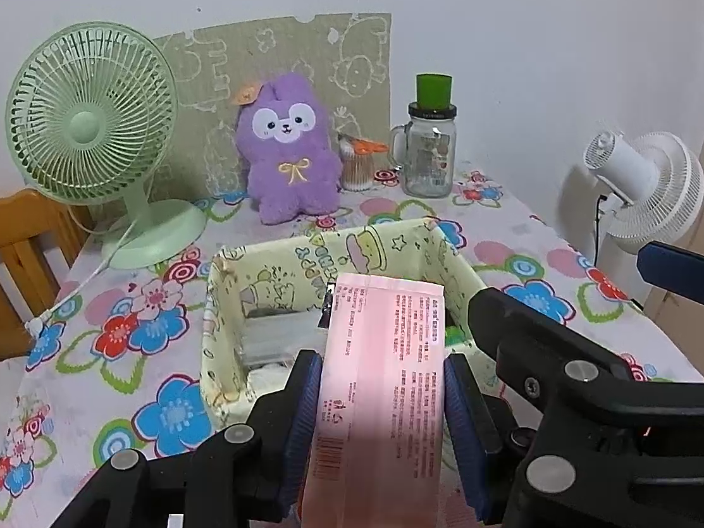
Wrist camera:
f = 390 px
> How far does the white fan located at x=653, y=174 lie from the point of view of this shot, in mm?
about 643mm
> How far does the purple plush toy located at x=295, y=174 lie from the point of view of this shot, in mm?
about 509mm
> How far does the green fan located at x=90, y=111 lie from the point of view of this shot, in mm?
about 294mm
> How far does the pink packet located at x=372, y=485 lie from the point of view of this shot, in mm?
about 98mm
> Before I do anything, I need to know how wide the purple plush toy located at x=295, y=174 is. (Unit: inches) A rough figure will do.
about 5in
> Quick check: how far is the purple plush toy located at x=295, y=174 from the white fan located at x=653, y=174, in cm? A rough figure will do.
about 70cm
